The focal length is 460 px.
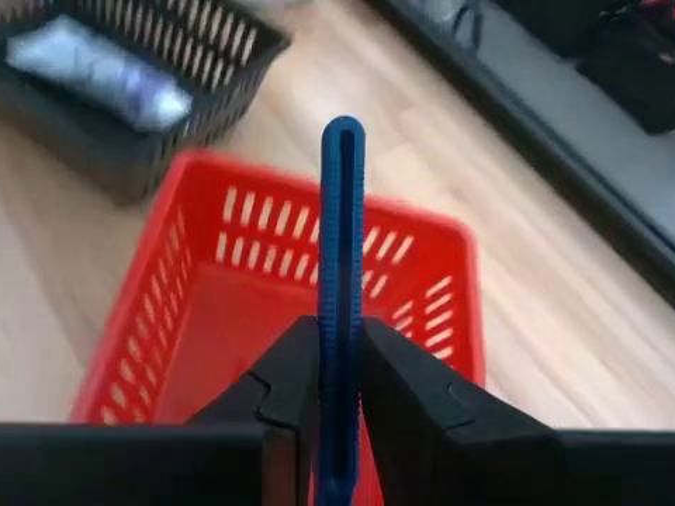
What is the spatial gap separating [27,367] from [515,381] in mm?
205

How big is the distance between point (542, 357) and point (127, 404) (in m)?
0.19

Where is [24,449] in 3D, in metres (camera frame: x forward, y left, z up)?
(0.031, 0.023, -0.014)

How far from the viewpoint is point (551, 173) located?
29.4cm

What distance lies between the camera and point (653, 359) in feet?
0.82

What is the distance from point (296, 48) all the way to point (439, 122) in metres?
0.10

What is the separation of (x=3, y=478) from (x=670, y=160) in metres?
2.39

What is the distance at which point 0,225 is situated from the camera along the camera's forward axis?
0.18m

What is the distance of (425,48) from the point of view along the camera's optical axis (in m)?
0.32

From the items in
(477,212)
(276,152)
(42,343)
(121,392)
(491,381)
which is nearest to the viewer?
(121,392)

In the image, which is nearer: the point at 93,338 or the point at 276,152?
the point at 93,338

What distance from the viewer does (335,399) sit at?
0.309 ft

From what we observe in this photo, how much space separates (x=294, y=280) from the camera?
7.85 inches

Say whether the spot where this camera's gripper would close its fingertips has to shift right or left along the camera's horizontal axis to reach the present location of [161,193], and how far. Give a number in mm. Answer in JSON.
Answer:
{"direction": "left", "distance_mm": 60}

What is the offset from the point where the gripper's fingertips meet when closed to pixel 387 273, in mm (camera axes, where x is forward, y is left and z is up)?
(86, -18, 11)

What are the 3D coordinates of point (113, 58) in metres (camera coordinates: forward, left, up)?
(0.220, 0.112, 0.098)

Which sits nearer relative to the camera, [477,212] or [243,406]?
[243,406]

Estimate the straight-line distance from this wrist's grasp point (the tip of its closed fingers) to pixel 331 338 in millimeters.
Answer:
13

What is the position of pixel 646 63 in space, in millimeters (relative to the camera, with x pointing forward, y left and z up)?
(1960, -1258, 774)

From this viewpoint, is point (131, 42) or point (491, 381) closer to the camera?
point (491, 381)

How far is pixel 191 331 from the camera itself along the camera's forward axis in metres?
0.18

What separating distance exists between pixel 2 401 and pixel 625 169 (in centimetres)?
211.8

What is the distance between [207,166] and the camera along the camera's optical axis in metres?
0.16

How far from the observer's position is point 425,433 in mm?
65

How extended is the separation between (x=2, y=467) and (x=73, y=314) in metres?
0.16

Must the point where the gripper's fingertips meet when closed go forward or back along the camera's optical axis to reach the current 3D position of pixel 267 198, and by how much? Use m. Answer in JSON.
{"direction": "forward", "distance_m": 0.058}

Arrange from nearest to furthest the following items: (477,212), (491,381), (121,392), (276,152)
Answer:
(121,392)
(491,381)
(276,152)
(477,212)
